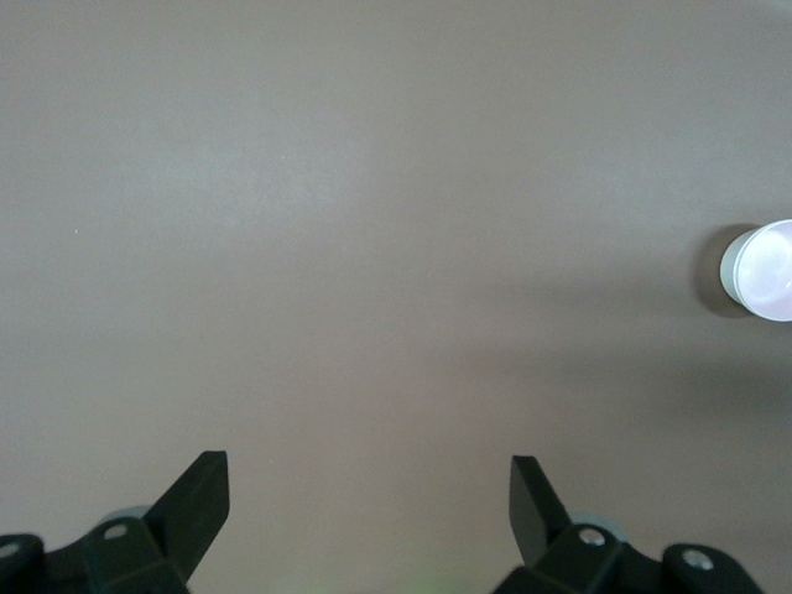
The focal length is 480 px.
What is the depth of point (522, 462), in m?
0.142
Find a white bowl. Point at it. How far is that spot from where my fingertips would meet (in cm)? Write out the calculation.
Where the fingertips would meet: pixel (369, 483), depth ≈ 16.4 cm
White bowl: pixel (757, 260), depth ≈ 58.3 cm
Ahead = object depth - fingertip depth = 58.3 - 16.4 = 41.9 cm
Right of the fingertips ≈ 45.0 cm
Down from the fingertips ≈ -11.4 cm
Straight-line distance = √(ahead² + right² + down²) = √(41.9² + 45.0² + (-11.4)²) = 62.5 cm
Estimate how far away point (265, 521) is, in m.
0.661
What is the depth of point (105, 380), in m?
0.637
